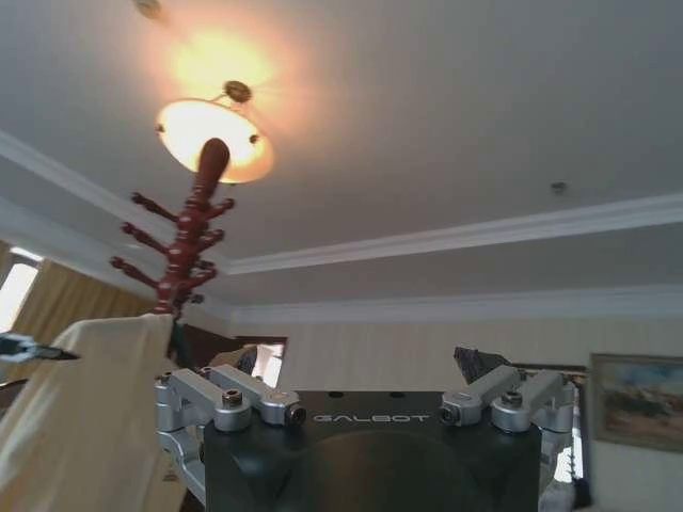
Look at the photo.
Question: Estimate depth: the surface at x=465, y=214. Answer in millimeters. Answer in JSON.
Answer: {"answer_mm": 2843}

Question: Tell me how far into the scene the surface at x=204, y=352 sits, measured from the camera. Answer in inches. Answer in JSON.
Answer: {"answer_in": 200.2}

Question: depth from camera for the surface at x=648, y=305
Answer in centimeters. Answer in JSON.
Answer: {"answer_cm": 304.3}

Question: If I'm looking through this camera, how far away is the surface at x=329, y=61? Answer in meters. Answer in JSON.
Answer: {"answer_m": 1.878}

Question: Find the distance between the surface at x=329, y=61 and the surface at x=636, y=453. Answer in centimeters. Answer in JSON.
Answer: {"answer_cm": 309.0}

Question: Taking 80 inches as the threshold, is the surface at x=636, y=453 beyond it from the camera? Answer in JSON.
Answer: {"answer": true}

